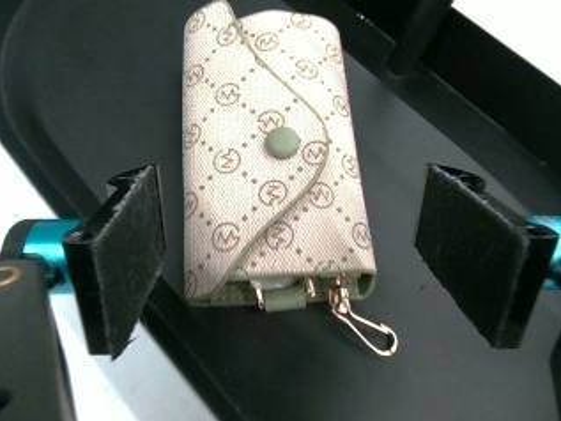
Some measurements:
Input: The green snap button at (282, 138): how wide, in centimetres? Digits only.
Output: 1.0
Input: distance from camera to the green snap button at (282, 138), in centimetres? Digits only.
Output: 11.8
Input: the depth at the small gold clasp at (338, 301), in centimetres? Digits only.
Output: 12.3
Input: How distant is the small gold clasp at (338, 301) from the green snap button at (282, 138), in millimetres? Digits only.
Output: 54
